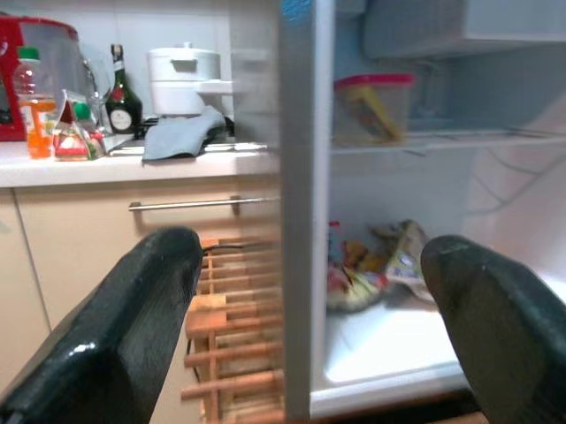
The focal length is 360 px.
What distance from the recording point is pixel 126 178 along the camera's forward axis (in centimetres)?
62.4

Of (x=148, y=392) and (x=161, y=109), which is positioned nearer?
(x=148, y=392)

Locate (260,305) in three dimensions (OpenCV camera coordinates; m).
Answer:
(-0.032, 0.115, 0.442)

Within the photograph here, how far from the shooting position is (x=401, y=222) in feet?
1.547

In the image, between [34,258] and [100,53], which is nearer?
[34,258]

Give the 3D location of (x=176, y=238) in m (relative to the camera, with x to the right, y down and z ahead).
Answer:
(-0.027, 0.007, 0.090)

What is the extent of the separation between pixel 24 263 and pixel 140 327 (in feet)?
2.436

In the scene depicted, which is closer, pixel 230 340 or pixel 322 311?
pixel 322 311

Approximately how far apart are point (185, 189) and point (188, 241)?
0.598m

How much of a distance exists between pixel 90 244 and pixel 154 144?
8.70 inches

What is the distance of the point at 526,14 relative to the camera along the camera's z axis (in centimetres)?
33.6

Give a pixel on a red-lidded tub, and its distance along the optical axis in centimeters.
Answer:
(371,109), 35.0 centimeters

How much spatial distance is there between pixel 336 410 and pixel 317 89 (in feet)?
0.910

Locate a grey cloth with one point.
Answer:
[180,137]

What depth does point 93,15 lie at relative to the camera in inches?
38.68

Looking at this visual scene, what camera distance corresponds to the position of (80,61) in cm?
91.9

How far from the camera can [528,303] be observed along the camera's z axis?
0.064 metres

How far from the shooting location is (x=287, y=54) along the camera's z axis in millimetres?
222

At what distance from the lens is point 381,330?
1.259 ft
